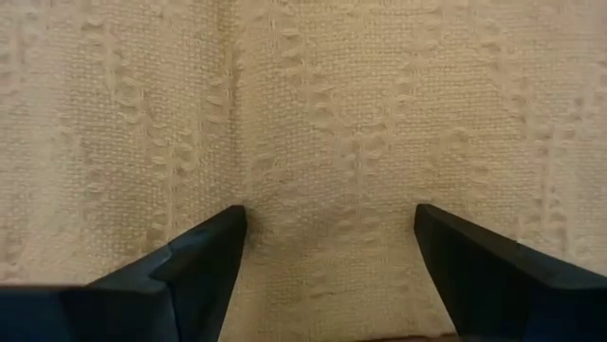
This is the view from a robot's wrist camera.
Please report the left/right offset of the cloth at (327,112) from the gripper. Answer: 0.2 cm left
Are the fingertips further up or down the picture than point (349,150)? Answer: down
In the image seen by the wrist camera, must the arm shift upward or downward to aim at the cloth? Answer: up
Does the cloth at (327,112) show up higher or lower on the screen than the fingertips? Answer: higher
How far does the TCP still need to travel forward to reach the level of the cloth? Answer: ~0.8 cm
